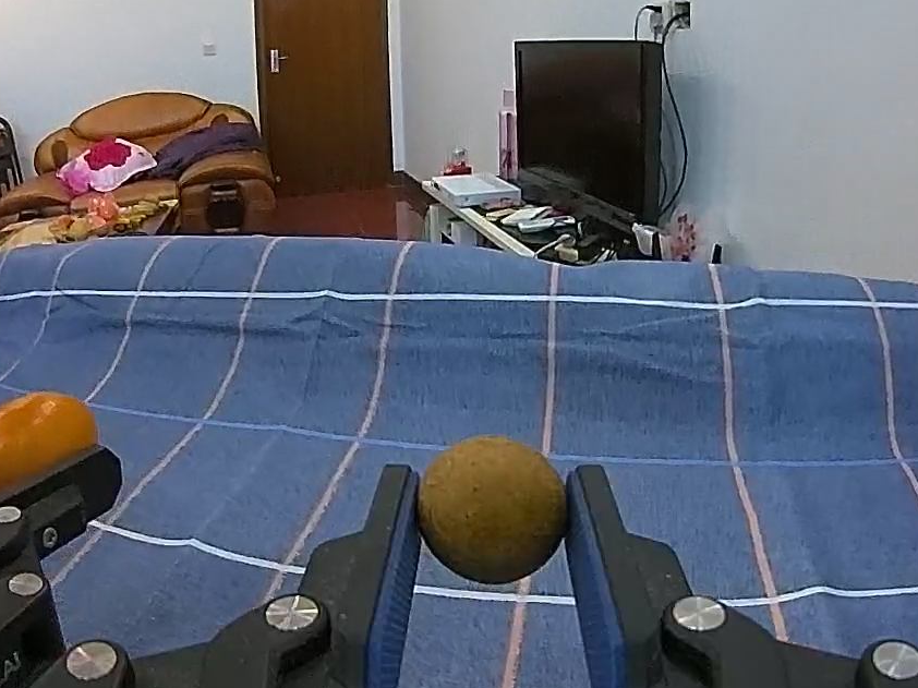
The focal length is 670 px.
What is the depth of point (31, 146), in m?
3.467
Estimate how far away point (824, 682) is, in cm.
6.4
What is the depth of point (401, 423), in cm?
32.4
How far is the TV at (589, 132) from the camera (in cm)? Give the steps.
Actual span ≈ 47.0 cm
Edge pixels: (589, 40), (589, 215)
Span in pixels = 215 − 40 = 175 px
Depth = focal length × actual span / span in pixels = 670 × 47.0 / 175 = 179.9 cm
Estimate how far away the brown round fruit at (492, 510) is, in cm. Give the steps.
Actual span ≈ 2.5 cm
Edge pixels: (492, 436), (492, 583)
Span in pixels = 583 − 436 = 147 px
Depth = focal length × actual span / span in pixels = 670 × 2.5 / 147 = 11.4 cm
